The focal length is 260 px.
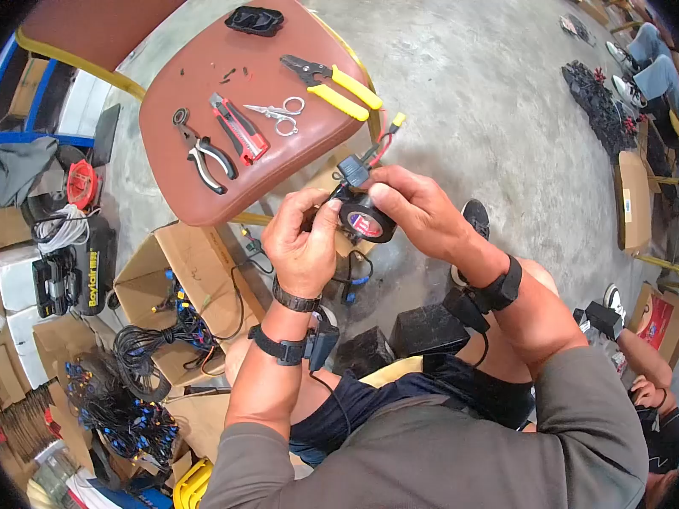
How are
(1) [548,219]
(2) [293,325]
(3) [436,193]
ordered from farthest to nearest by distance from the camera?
(1) [548,219] > (2) [293,325] > (3) [436,193]

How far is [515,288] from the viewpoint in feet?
0.781

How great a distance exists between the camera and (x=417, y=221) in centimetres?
24.3

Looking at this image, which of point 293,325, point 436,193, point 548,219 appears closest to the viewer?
point 436,193

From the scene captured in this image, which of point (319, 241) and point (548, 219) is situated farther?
point (548, 219)

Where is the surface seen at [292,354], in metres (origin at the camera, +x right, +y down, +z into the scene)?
(-0.058, 0.122, 0.302)

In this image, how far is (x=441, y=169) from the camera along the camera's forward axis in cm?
73.2

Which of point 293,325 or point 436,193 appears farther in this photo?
point 293,325

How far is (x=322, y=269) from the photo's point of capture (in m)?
0.272

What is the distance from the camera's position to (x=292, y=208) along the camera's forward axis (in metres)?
0.242

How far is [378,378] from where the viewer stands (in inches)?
21.65

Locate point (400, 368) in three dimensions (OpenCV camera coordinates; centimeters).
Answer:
(13.9, 26.2, 54.7)

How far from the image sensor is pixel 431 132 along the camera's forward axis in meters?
0.710

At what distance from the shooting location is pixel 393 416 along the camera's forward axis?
0.350m

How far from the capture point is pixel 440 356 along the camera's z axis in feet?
1.614

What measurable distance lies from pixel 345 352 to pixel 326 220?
0.581 m

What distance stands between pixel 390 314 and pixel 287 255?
0.630 meters

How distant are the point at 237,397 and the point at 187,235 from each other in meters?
0.515

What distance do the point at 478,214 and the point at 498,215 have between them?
10.5 cm

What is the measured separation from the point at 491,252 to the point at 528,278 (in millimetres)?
63

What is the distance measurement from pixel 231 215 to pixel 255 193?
0.058m

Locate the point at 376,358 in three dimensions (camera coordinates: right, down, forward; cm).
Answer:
(9.7, 27.2, 64.0)

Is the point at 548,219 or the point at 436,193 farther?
the point at 548,219
